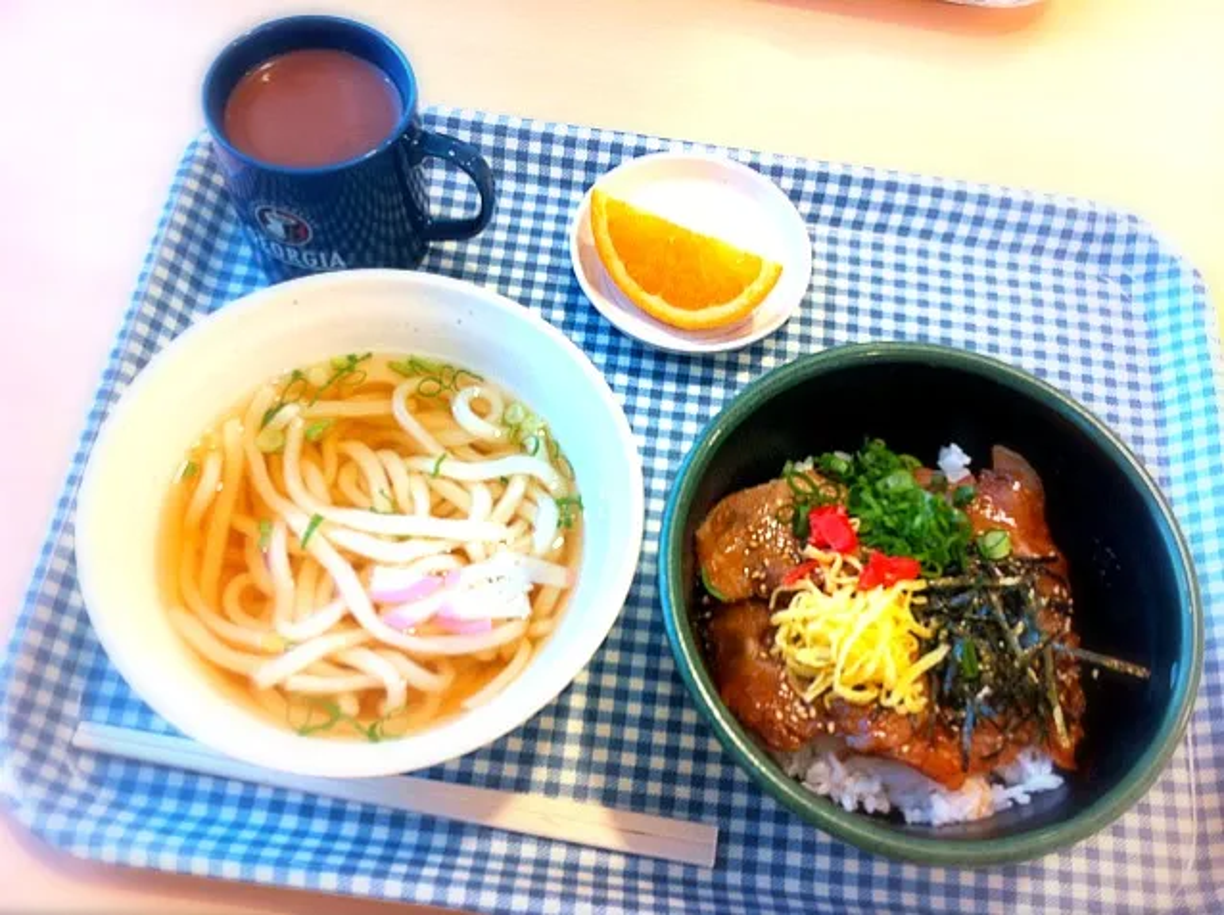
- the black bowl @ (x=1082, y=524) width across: 17.3 centimetres.
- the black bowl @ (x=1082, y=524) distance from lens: 50.1 centimetres.
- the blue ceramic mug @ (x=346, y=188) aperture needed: 7.5 centimetres.
